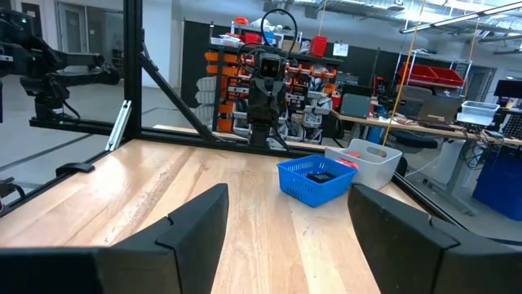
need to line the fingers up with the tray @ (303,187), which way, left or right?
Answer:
Right, that's it.
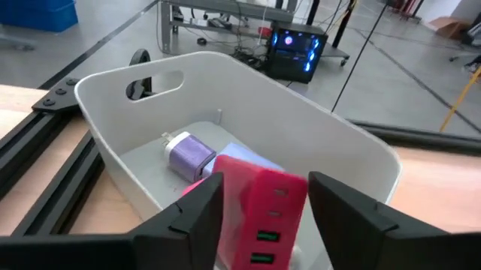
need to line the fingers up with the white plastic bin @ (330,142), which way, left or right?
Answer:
Right, that's it.
